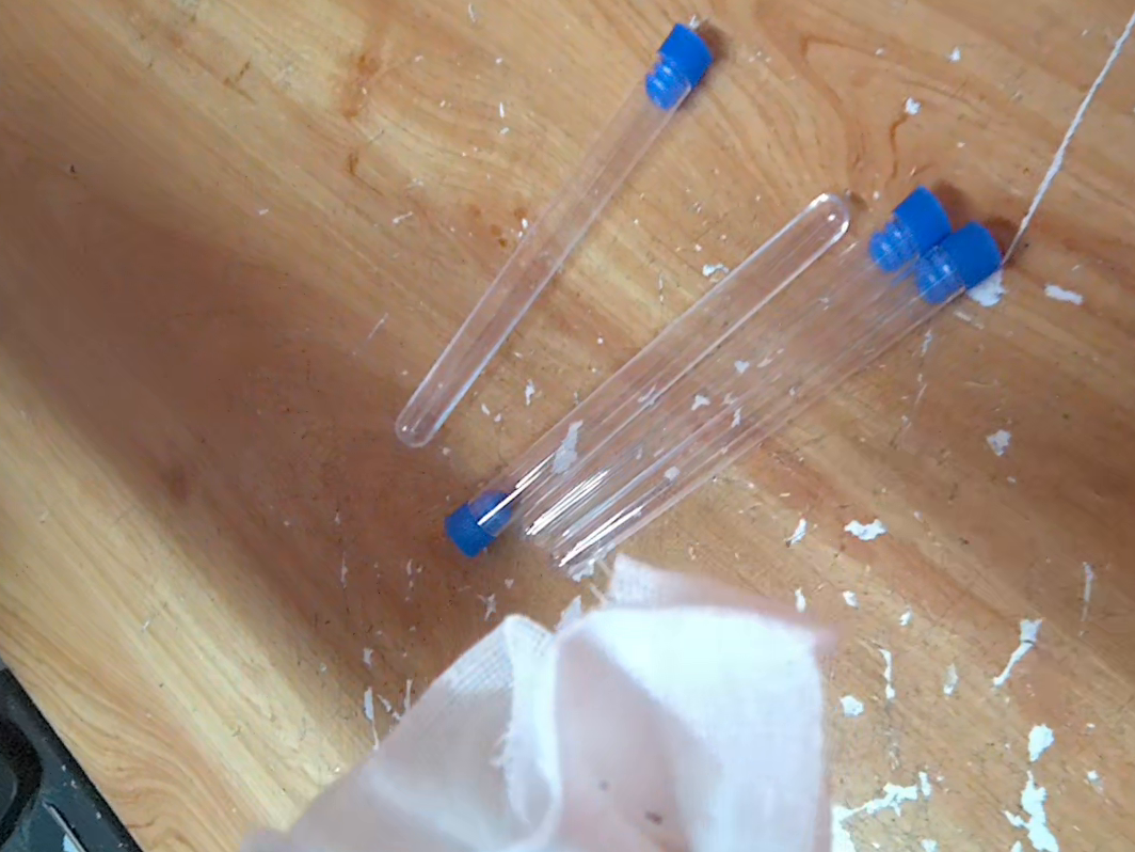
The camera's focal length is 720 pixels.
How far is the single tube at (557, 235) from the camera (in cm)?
23.3
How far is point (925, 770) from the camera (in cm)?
21.2
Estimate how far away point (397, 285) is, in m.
0.274
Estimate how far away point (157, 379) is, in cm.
30.6
